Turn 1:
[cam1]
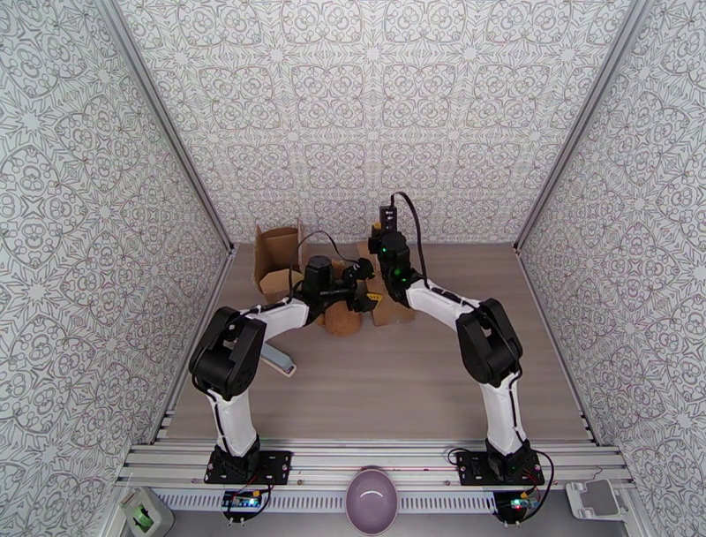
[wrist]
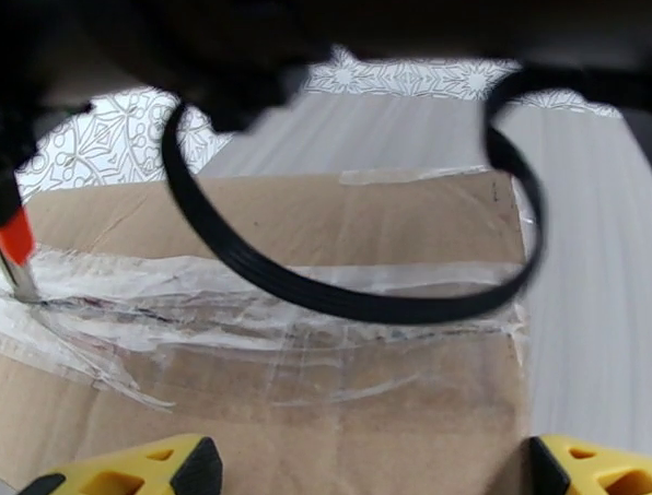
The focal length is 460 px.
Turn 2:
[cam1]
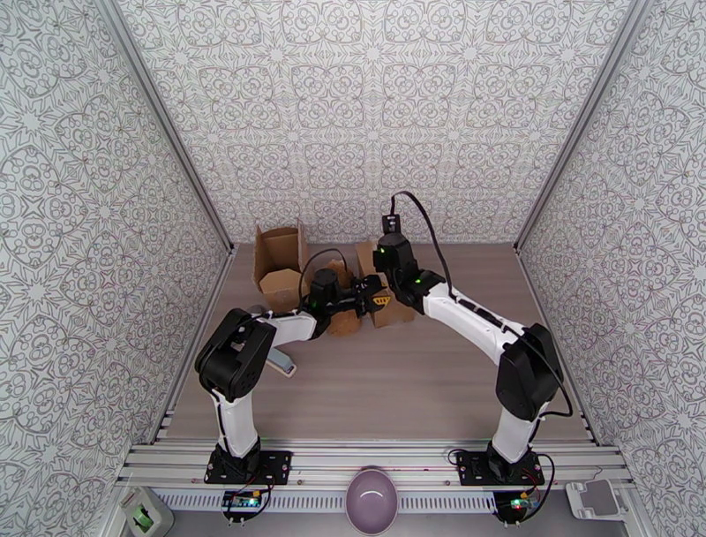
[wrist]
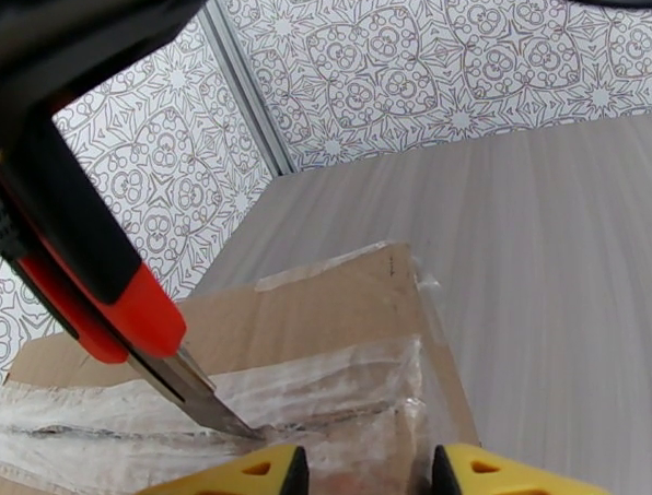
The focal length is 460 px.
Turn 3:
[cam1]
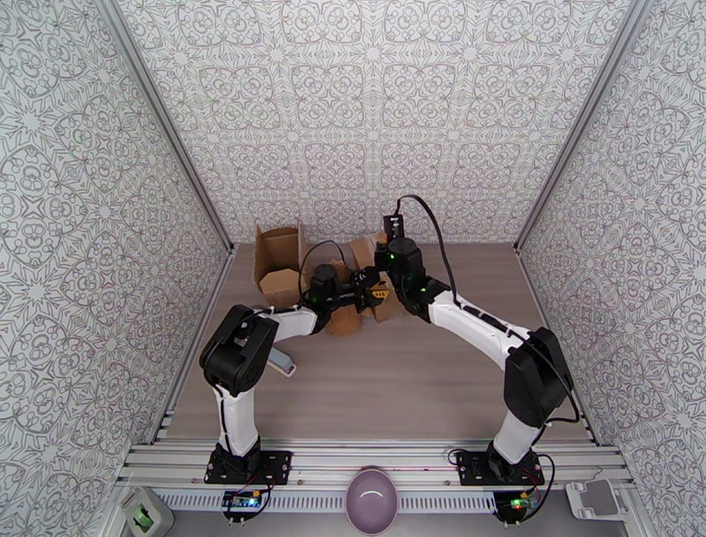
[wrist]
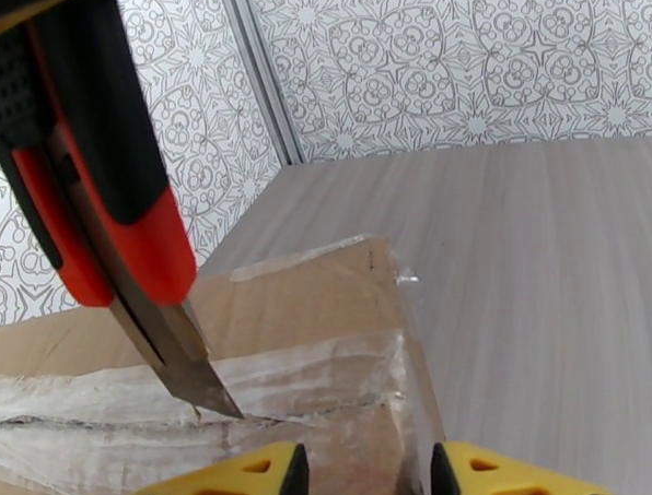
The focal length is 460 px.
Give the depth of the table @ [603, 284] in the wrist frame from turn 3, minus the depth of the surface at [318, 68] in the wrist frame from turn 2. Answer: -12.9 in.
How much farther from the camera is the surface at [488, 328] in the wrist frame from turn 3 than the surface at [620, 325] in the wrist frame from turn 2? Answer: 2.4 in.
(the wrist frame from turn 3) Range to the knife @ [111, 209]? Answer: 2.5 in.
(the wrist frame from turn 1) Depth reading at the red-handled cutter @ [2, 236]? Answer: 4.6 in.
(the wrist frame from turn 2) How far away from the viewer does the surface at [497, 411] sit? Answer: 10.4 in.
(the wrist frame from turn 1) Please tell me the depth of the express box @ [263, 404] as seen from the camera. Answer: 4.5 in.
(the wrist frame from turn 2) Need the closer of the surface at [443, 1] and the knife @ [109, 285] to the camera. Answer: The knife @ [109, 285].
